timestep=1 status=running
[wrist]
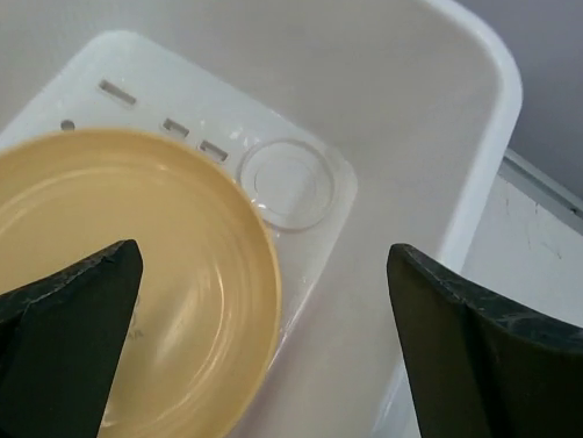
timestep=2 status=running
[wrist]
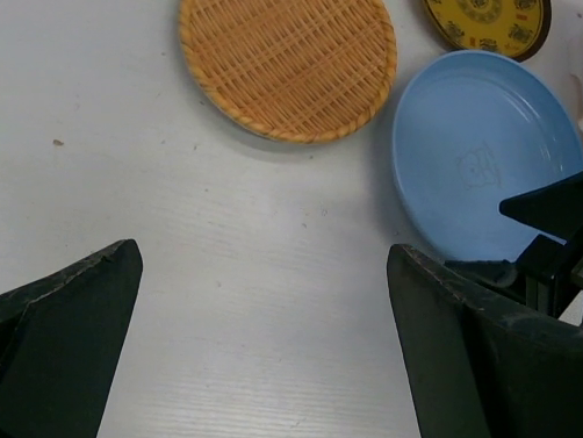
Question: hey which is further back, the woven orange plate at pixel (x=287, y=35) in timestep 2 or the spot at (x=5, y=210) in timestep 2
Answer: the woven orange plate at pixel (x=287, y=35) in timestep 2

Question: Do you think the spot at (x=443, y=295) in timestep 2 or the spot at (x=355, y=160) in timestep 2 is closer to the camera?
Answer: the spot at (x=443, y=295) in timestep 2

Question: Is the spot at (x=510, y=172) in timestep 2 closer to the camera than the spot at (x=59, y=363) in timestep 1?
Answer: no

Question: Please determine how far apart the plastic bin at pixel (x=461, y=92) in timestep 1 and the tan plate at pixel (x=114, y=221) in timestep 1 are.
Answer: approx. 213 mm

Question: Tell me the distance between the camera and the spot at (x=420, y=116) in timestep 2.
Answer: approx. 401 mm

